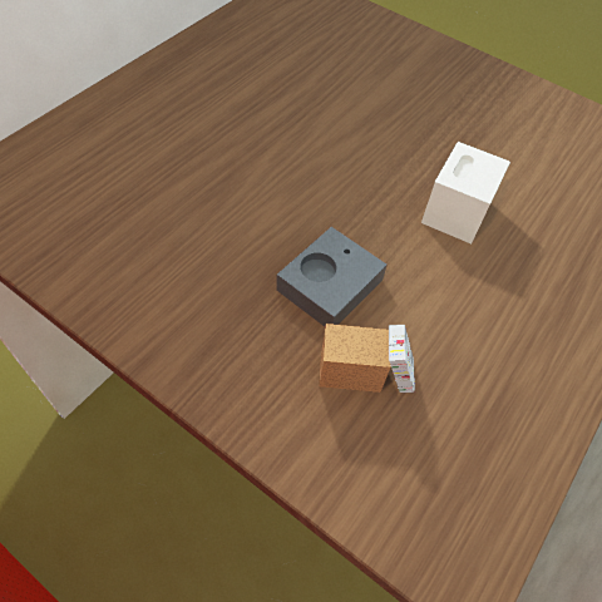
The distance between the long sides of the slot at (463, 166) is 1.8 cm.
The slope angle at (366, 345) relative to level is 0 deg.
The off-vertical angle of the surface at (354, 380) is 0 deg.
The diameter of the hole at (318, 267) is 4.4 cm.
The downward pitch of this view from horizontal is 56 deg.
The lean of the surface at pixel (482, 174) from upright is 90 deg.
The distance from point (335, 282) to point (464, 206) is 19.6 cm.
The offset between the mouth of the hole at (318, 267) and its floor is 1.3 cm.
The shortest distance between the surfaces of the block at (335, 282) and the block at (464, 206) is 11.3 cm.
